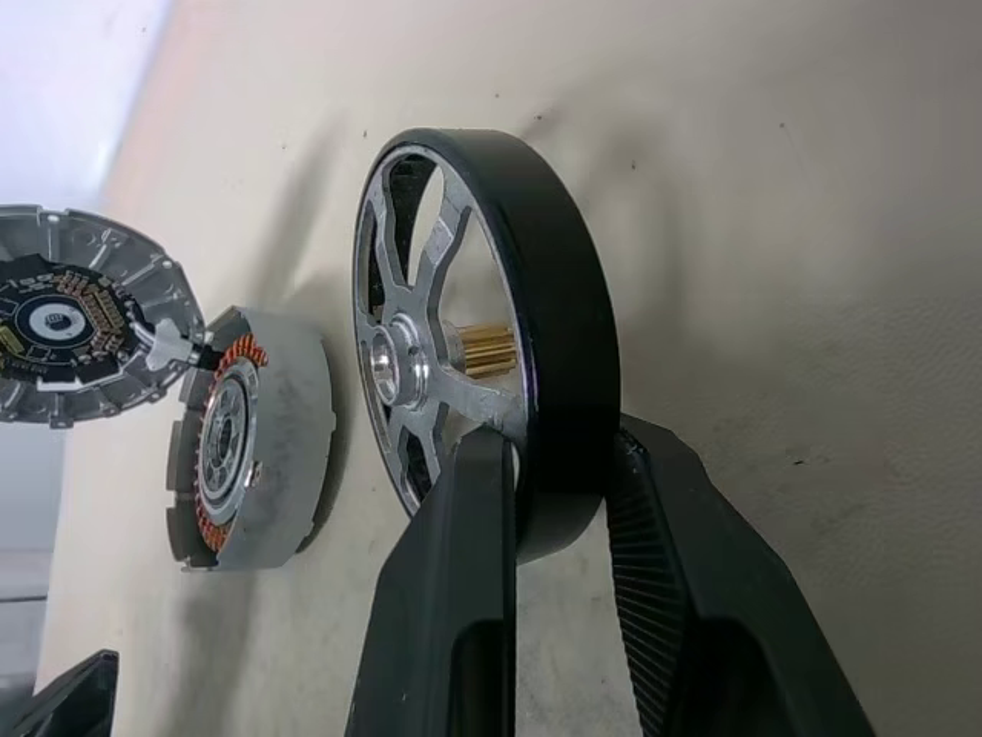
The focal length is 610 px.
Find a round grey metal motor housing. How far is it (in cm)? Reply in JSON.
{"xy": [250, 441], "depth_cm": 18.3}
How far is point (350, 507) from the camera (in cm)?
18.9
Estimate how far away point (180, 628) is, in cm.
29.0
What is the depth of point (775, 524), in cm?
9.3
